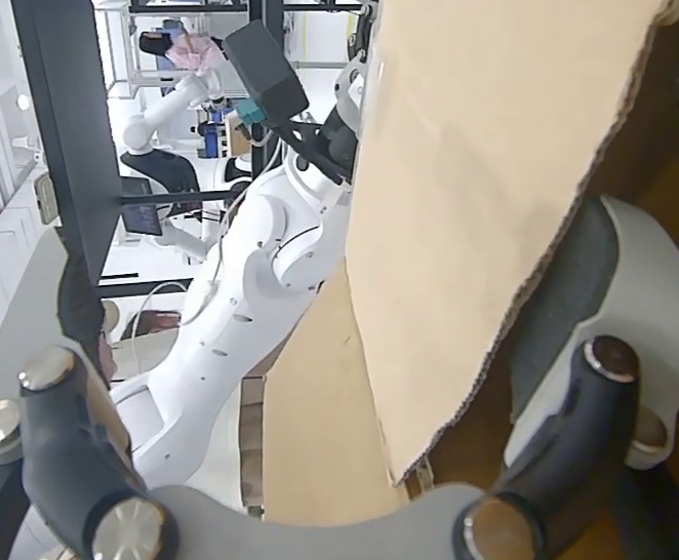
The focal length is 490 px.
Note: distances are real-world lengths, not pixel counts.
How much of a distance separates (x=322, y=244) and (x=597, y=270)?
13.79 inches

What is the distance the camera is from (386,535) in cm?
6.9

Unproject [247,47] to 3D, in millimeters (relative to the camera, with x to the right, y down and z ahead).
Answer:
(-61, -143, 296)

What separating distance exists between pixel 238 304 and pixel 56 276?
0.38 meters

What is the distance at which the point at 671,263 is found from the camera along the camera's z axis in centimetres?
7.9

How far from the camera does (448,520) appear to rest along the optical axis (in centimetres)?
6.9

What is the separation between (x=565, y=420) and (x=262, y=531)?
0.04 meters

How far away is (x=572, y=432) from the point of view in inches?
2.74

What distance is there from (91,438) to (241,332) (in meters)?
0.42

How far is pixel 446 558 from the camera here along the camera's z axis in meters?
0.07

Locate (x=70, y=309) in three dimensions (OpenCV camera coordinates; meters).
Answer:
(-0.052, 0.006, 0.099)

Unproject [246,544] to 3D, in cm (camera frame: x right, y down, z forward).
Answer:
(-1.2, 3.2, 6.8)

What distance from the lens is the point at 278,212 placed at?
42.6cm

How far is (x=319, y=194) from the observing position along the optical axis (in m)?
0.40

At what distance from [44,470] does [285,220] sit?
364 millimetres

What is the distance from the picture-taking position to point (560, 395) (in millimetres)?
74

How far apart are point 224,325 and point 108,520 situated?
1.418 ft

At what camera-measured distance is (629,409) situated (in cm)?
7.1
